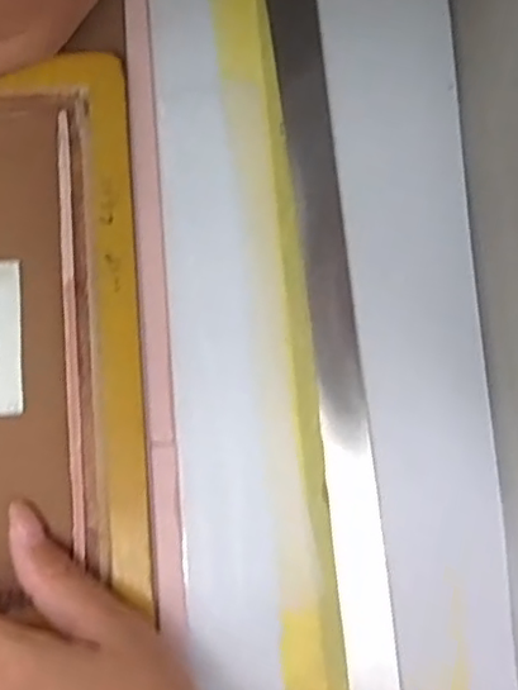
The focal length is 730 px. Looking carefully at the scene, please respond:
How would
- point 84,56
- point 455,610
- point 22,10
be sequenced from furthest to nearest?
point 455,610 > point 84,56 > point 22,10

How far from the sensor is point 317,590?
304 millimetres

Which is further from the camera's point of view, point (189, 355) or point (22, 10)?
point (189, 355)

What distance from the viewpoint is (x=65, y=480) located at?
29.3cm

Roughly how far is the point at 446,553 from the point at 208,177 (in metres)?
0.171

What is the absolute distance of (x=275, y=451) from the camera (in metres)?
0.303

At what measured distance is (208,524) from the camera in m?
0.298

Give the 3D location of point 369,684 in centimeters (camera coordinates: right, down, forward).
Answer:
(3.7, 11.7, 30.6)

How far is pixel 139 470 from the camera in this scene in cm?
29.4

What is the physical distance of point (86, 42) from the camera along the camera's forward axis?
0.282 metres

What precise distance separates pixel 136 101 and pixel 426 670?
0.241 metres

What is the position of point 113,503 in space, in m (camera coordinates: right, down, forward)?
(-0.056, 0.056, 0.291)

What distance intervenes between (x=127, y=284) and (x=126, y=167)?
0.047 metres

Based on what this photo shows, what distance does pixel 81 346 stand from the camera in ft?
0.952

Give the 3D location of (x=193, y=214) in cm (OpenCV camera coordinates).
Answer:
(-2.7, -5.4, 29.3)

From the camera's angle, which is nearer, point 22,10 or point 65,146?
point 22,10

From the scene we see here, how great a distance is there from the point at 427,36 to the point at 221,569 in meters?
0.228

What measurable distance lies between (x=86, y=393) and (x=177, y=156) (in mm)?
101

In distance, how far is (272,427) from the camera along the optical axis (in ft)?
0.992

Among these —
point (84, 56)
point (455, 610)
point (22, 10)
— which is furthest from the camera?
point (455, 610)

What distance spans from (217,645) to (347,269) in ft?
0.481

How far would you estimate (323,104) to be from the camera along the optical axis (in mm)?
296

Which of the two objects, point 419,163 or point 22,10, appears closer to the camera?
point 22,10
